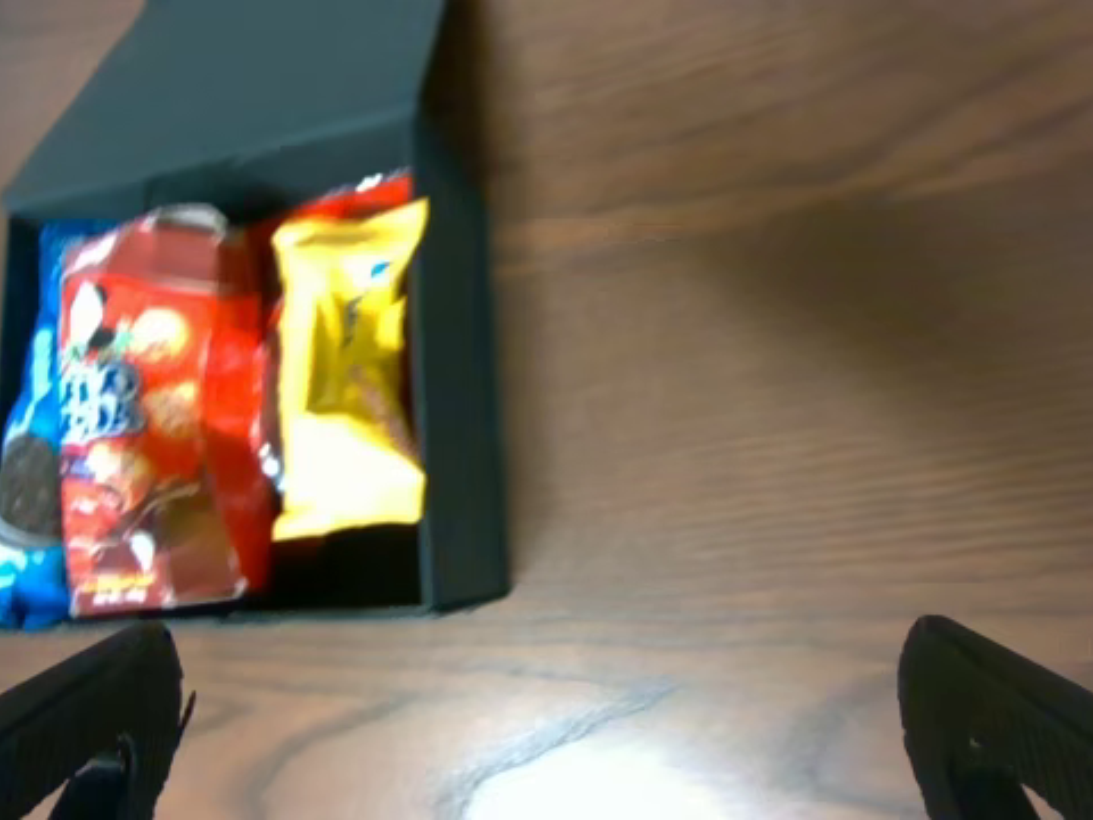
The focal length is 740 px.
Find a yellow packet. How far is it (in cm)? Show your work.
Location: (349, 458)
Edges: (350, 222), (350, 527)
Size in the image = 527 - 222 = 305 px
Real size: about 10.7 cm
Depth = focal length * real size / size in the image = 740 * 10.7 / 305 = 26.0 cm
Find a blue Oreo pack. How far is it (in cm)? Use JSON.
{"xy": [17, 588], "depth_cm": 26.9}
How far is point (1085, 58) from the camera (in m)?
0.281
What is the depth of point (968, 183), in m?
0.285
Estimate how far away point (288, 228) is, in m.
0.278
